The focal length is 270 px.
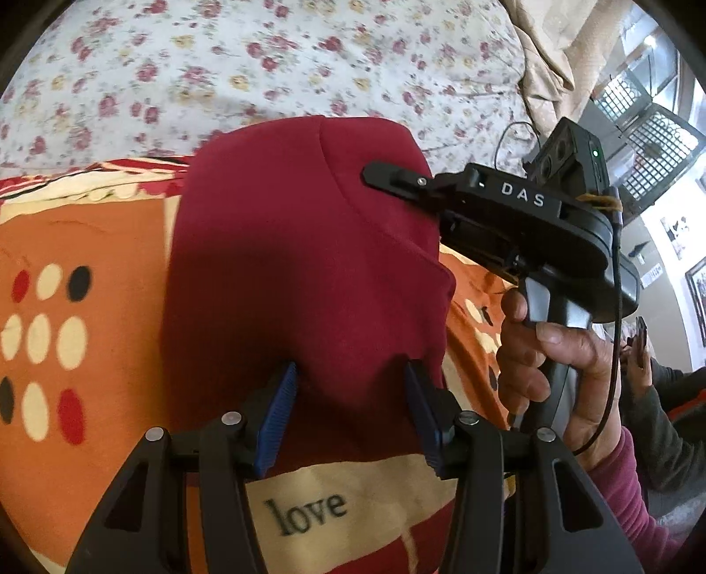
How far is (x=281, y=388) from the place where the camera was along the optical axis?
0.305 feet

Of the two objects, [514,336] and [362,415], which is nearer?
[362,415]

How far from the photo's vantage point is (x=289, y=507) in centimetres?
13.0

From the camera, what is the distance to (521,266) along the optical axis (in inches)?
5.54

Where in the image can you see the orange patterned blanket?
(88, 247)

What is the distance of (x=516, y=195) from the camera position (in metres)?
0.096

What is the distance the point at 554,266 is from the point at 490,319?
0.280 metres

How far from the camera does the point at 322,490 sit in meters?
0.148

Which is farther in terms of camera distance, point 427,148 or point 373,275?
point 427,148

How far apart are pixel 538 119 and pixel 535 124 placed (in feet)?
0.067

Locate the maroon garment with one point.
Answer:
(305, 274)

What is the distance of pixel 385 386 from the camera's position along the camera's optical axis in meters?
0.118

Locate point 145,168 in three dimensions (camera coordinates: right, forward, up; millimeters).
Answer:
(-237, 216, 146)

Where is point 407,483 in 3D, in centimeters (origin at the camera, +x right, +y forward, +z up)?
(4.3, 17.8, -15.1)

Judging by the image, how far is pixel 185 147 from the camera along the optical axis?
242 millimetres

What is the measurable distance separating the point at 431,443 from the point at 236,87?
1.189ft

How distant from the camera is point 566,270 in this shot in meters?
0.110

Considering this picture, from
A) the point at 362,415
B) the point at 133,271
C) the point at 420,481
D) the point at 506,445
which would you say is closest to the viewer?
the point at 506,445

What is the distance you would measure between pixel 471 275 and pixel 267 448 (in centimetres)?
42.1
